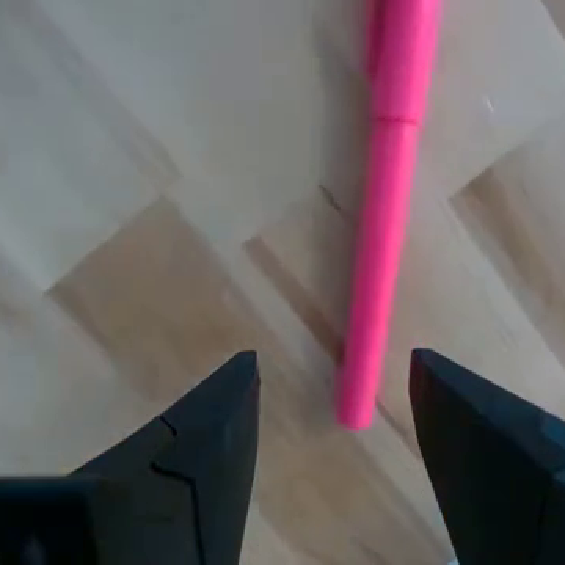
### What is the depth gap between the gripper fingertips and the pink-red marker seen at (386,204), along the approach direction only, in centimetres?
2.1 cm ahead.

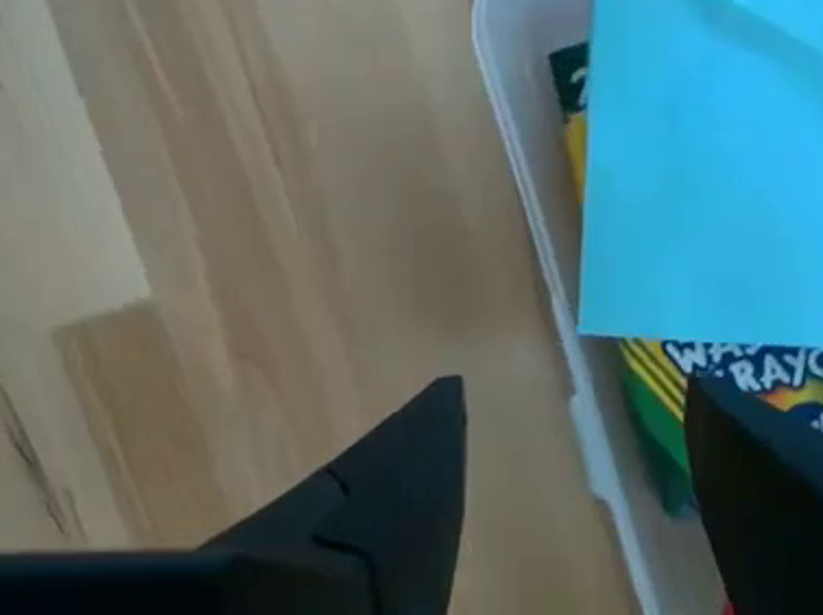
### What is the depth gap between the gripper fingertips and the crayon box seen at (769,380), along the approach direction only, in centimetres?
4.4 cm ahead.

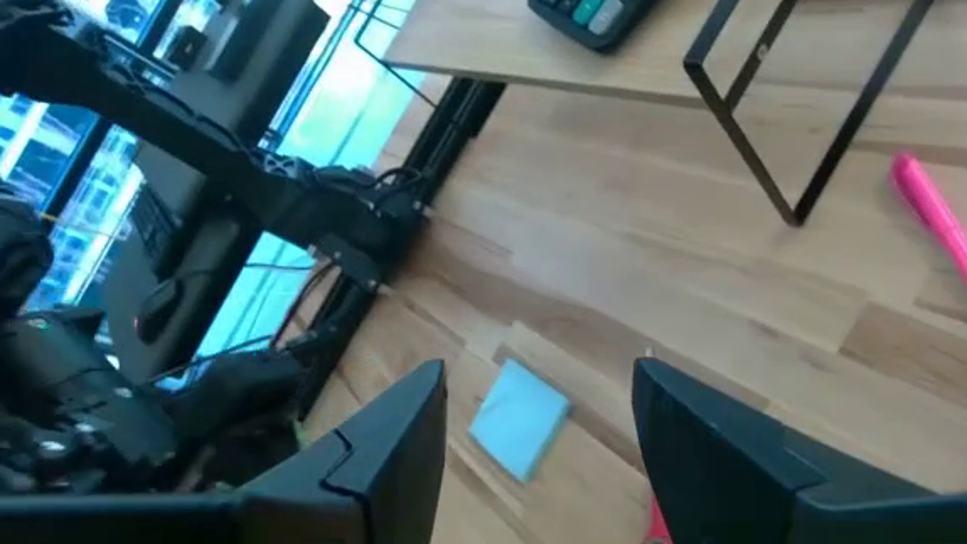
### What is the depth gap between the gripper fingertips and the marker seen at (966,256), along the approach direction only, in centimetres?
19.9 cm ahead.

